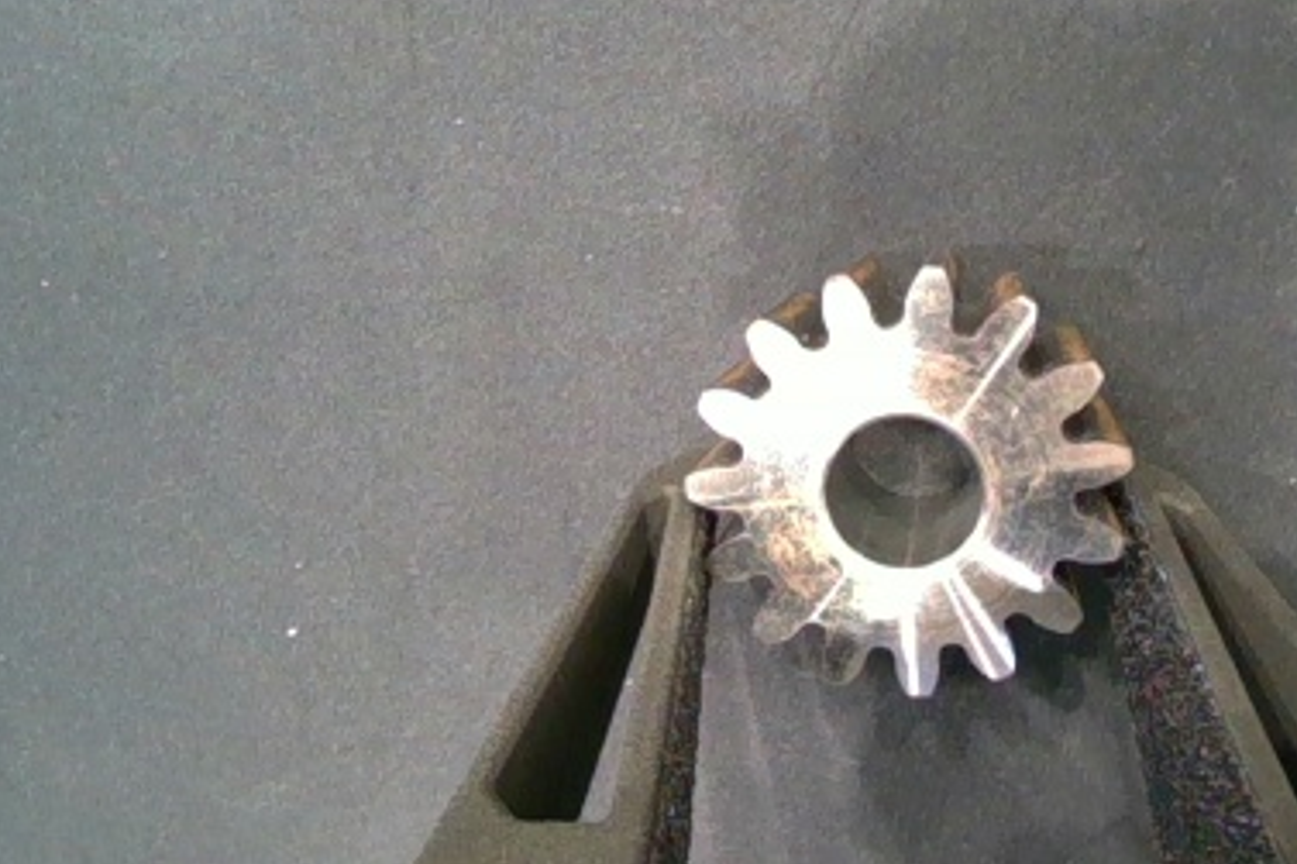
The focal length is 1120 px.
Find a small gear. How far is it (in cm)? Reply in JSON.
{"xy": [875, 573], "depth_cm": 11.4}
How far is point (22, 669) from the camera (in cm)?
15.7
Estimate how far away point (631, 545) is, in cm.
10.7
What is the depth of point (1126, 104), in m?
0.12
